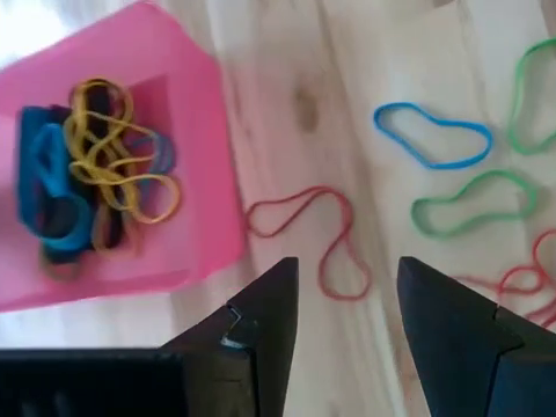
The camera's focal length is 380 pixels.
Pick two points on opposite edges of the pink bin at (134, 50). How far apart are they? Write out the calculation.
Actual span ≈ 21.2 cm
Opposite edges: (66, 40), (98, 296)
Apparent span = √((98 − 66)² + (296 − 40)²) = 258 px
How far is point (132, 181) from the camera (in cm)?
31.2
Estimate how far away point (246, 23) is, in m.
0.287
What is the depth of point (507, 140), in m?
0.221
